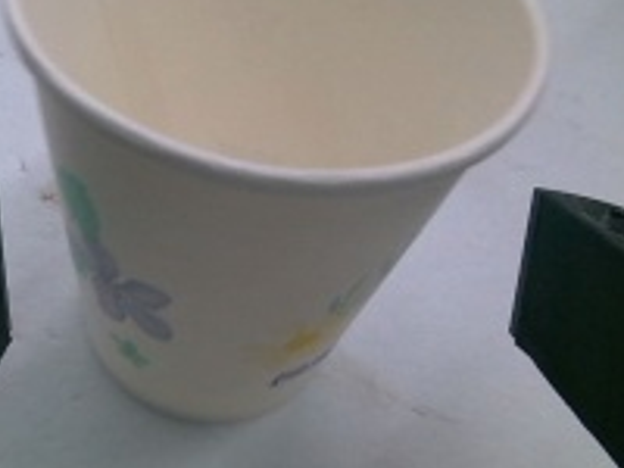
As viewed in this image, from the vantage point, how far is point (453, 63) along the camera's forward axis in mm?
106

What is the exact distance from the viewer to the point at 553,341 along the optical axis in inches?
4.02

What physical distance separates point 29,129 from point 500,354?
5.07 inches

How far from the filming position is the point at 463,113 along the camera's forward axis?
0.103 m

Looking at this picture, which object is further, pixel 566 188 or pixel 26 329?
pixel 566 188

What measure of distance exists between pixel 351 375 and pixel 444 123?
6.4cm

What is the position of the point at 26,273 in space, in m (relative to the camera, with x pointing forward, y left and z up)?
(0.143, 0.064, -0.009)

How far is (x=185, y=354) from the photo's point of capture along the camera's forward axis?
106mm

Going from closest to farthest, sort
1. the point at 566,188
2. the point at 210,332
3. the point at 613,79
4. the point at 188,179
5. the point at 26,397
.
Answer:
the point at 188,179, the point at 210,332, the point at 26,397, the point at 566,188, the point at 613,79

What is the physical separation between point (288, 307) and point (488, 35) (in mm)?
49

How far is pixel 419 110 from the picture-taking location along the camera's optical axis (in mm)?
113

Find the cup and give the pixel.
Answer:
[273, 157]

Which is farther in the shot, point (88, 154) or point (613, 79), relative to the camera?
point (613, 79)

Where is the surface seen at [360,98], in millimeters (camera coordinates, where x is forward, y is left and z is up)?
(122, -8, 24)

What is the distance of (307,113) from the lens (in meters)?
0.129

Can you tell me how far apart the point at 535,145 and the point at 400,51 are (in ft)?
0.361

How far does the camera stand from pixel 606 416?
0.300 feet

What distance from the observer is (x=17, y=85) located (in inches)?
7.06
